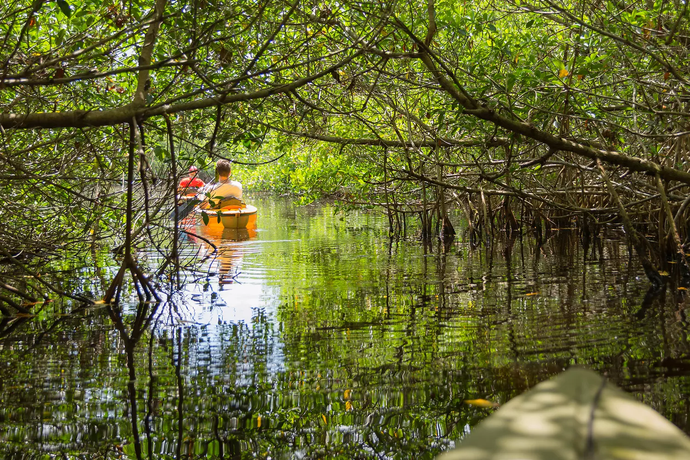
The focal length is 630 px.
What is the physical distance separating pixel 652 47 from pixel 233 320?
3.53m

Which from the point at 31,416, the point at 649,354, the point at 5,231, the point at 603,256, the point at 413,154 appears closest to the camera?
the point at 31,416

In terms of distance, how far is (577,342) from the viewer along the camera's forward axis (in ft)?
10.5

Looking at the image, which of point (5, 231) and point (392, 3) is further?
point (5, 231)

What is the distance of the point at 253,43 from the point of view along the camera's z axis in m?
4.77

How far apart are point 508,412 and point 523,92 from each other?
4442 mm

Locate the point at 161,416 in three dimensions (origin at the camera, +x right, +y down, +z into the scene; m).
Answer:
(-0.69, 0.70, 2.36)

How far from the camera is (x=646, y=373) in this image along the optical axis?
2629 mm

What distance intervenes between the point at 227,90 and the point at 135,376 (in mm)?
1372

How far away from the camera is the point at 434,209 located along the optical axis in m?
10.2

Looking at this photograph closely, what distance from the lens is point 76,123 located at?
115 inches

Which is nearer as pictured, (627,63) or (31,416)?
(31,416)

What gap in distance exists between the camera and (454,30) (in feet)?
16.7

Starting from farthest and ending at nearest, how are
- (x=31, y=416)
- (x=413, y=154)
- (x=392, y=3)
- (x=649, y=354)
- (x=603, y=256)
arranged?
(x=413, y=154) > (x=603, y=256) > (x=392, y=3) > (x=649, y=354) > (x=31, y=416)

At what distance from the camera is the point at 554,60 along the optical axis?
5.14 metres

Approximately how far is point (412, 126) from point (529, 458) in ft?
25.4

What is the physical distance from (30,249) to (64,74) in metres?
2.06

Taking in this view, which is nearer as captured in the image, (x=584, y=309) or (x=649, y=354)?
(x=649, y=354)

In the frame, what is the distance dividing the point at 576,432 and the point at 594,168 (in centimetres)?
495

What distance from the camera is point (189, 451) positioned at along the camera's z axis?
6.77ft

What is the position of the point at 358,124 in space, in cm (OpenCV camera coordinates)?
(16, -126, 750)

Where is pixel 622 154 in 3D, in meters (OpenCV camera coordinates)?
(2.25, -0.61, 5.11)

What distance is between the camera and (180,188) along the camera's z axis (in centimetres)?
546
